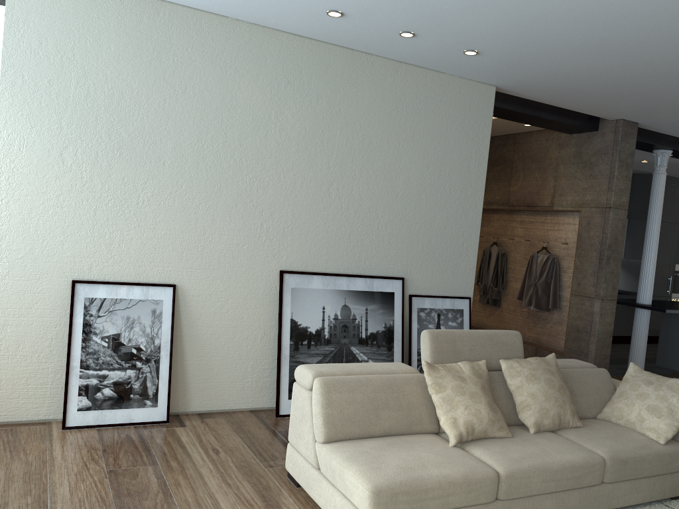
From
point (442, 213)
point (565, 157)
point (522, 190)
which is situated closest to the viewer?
point (442, 213)

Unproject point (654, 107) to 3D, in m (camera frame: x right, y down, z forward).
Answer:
(3.07, -1.44, 5.73)

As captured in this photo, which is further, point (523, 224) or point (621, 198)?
point (523, 224)

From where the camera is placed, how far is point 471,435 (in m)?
3.31

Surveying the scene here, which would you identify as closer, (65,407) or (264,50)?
(65,407)

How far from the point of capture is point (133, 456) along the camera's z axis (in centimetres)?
362

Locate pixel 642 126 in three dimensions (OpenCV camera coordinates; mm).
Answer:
(3430, -1446, 6664)

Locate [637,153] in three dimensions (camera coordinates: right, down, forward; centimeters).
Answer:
(426, -144, 840)

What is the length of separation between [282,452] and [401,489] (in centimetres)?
139

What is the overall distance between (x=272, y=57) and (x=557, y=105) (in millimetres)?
3138

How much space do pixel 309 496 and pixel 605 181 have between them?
500 cm

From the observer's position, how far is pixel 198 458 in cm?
367

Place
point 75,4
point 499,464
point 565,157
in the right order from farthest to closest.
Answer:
point 565,157, point 75,4, point 499,464

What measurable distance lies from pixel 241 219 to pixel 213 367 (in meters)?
1.16

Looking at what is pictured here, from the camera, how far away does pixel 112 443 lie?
149 inches

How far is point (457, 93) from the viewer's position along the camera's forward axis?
5358mm

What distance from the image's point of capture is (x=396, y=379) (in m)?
3.44

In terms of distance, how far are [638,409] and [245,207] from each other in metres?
3.09

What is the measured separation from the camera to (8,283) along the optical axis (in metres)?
3.86

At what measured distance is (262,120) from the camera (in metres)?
4.55

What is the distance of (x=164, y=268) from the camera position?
4.31m

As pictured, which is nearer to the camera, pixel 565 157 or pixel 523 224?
pixel 565 157

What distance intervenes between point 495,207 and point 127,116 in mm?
5346
